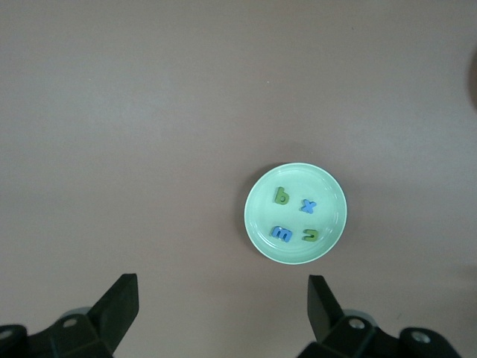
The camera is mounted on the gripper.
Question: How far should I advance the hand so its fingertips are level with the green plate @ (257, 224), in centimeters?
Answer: 40.5

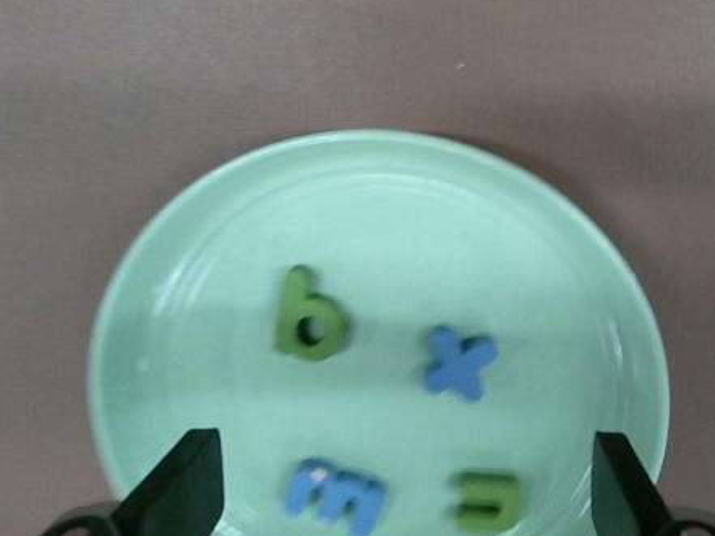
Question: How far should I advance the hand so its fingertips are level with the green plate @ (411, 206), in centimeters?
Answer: 6.2

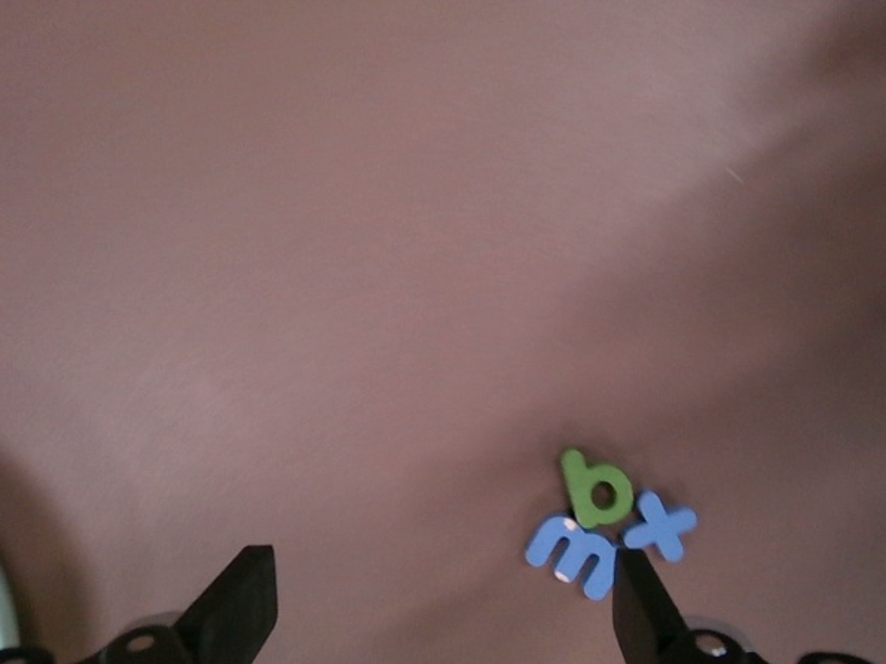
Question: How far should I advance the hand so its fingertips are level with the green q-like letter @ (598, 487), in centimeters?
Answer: 7.1

